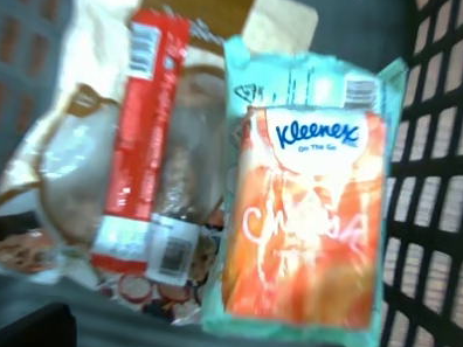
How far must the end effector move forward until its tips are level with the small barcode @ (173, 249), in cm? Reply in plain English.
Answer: Along the gripper's pointing direction, the small barcode @ (173, 249) lies ahead of the fingertips by 12.1 centimetres.
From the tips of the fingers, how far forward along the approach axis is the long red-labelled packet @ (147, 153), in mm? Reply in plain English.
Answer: The fingertips would draw level with the long red-labelled packet @ (147, 153) after a forward move of 143 millimetres.
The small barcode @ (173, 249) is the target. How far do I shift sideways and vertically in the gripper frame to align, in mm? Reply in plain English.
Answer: To center the small barcode @ (173, 249) on the tool axis, the gripper moves 58 millimetres left and 63 millimetres down.
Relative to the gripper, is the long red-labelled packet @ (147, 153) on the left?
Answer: yes
